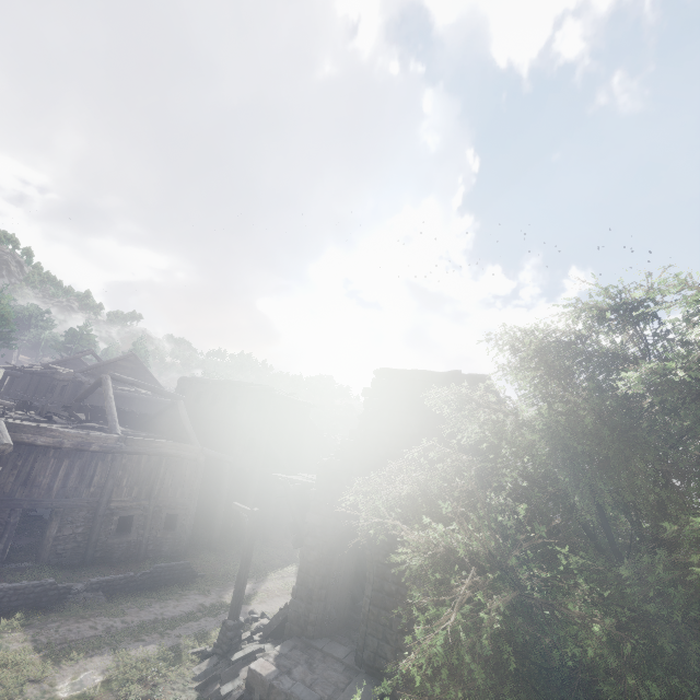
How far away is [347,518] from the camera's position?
41.3 ft

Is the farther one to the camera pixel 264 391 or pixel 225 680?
pixel 264 391

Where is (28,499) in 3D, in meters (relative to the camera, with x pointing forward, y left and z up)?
(14.77, 13.54, -6.30)

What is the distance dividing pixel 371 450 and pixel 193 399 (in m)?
20.1

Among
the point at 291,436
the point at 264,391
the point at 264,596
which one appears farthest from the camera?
the point at 291,436

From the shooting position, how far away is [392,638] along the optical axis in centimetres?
1086

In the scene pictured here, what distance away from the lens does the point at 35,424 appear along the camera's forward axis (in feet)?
50.2

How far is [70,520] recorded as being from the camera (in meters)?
15.9

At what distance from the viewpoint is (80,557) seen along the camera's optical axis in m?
16.1

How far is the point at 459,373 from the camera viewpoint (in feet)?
39.8

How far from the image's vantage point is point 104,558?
16922 millimetres

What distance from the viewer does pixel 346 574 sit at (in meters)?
13.2

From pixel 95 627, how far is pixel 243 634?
4.96m

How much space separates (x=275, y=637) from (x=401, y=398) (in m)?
10.2

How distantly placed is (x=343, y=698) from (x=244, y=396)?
17908 mm

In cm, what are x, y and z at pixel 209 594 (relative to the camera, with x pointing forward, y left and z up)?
(1584, 636, -1107)

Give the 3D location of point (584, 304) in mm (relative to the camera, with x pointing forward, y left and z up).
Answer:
(6340, -4250, 822)

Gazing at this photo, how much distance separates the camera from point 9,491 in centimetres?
1432

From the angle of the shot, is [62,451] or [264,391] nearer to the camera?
[62,451]

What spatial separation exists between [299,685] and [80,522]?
1281 cm

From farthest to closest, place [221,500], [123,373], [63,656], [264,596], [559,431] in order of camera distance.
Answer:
[123,373]
[221,500]
[264,596]
[63,656]
[559,431]

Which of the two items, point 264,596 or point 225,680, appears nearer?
point 225,680

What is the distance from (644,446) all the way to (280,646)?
1252 centimetres
